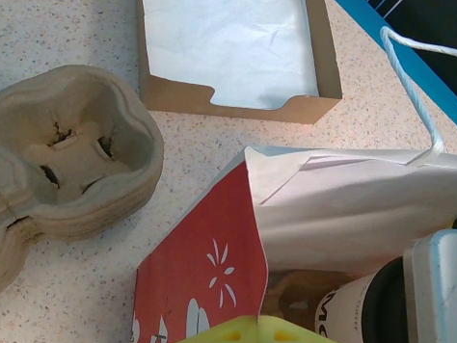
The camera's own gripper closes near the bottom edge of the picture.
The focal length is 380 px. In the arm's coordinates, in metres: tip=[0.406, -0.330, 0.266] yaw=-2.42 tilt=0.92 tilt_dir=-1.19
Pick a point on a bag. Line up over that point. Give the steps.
Bag: at (204, 267)
Where the gripper would land: (137, 340)
Gap right in the image ~ -0.004 m
Gap up in the image ~ 0.024 m
Image right, in the arm's axes = (cos(yaw), sin(yaw)) = (cos(-2.42), sin(-2.42)) = (-0.751, -0.661)
Image up, in the arm's axes = (-sin(yaw), cos(yaw)) = (0.661, -0.751)
Move = gap right * image right + gap up * image up = -0.004 * (-0.751, -0.661) + 0.024 * (0.661, -0.751) = (0.019, -0.015) m
New position = tip + move = (0.406, -0.330) + (0.019, -0.015) = (0.425, -0.345) m
Distance to move = sqrt(0.019**2 + (-0.015)**2) = 0.024 m
Lined up before the move (within 0.02 m)? 0.024 >= 0.02, so no
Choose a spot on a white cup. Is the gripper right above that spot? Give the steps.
White cup: at (349, 305)
Where the gripper would land: (137, 340)
Gap right in the image ~ 0.108 m
Gap up in the image ~ 0.022 m
Image right, in the arm's axes = (cos(yaw), sin(yaw)) = (cos(-2.42), sin(-2.42)) = (-0.751, -0.661)
Image up, in the arm's axes = (-sin(yaw), cos(yaw)) = (0.661, -0.751)
Move = gap right * image right + gap up * image up = 0.108 * (-0.751, -0.661) + 0.022 * (0.661, -0.751) = (-0.067, -0.088) m
New position = tip + move = (0.406, -0.330) + (-0.067, -0.088) = (0.339, -0.418) m
Distance to move = sqrt((-0.067)**2 + (-0.088)**2) = 0.111 m
Lined up (within 0.02 m)? 0.111 >= 0.02, so no
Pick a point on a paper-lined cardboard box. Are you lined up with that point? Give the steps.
Paper-lined cardboard box: at (233, 98)
Where the gripper would land: (137, 340)
Gap right in the image ~ 0.068 m
Gap up in the image ~ 0.242 m
Image right, in the arm's axes = (cos(yaw), sin(yaw)) = (cos(-2.42), sin(-2.42)) = (-0.751, -0.661)
Image up, in the arm's axes = (-sin(yaw), cos(yaw)) = (0.661, -0.751)
Move = gap right * image right + gap up * image up = 0.068 * (-0.751, -0.661) + 0.242 * (0.661, -0.751) = (0.109, -0.227) m
New position = tip + move = (0.406, -0.330) + (0.109, -0.227) = (0.515, -0.557) m
Distance to move = sqrt(0.109**2 + (-0.227)**2) = 0.252 m
Lined up (within 0.02 m)? 0.252 >= 0.02, so no
